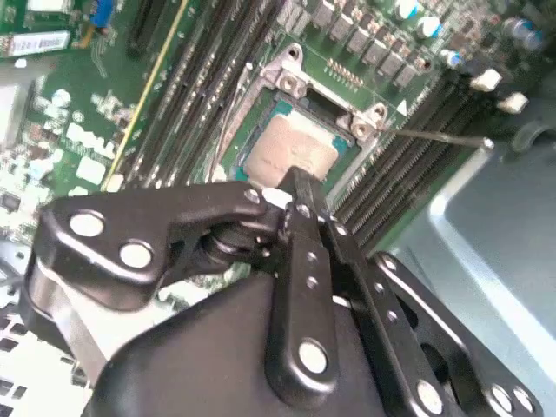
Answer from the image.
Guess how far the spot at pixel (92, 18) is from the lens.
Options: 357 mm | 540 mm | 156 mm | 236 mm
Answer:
156 mm
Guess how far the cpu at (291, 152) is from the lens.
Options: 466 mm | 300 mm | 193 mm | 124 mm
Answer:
193 mm
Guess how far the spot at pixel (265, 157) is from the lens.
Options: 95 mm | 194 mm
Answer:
194 mm
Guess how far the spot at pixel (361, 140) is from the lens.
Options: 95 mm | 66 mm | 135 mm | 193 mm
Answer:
193 mm
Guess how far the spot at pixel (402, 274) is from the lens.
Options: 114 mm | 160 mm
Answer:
114 mm
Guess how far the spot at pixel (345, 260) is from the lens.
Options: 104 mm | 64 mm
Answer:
104 mm
